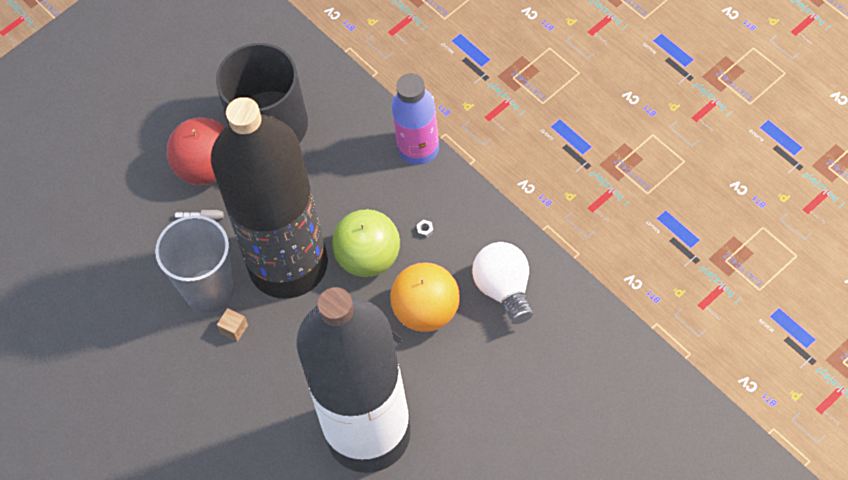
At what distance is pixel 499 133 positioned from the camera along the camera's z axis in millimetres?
2853

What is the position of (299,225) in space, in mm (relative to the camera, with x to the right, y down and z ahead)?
(-125, -15, 1730)

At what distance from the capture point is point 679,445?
1.744 metres

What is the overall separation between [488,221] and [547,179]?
3.092 feet

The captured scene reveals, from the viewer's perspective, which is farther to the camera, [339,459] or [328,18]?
[328,18]

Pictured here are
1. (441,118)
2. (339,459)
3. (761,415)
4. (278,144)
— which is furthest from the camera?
(441,118)

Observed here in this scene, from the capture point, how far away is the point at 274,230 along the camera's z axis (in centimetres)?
171.3

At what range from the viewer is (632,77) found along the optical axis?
2887 mm

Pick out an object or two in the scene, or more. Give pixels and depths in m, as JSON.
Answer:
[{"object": "plug", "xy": [209, 213], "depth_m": 1.891}, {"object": "cup", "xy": [197, 257], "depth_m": 1.845}]

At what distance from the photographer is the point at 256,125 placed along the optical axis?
1.600 metres

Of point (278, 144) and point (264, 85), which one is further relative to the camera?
point (264, 85)

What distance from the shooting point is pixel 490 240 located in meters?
1.866

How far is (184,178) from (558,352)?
45.4cm

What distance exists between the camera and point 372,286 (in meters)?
1.850

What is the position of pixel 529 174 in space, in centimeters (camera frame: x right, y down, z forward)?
(17.3, -10.7, 281.4)

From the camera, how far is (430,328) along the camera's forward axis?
178.7 cm

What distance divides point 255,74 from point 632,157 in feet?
3.380

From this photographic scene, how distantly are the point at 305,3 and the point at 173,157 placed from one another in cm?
117.2
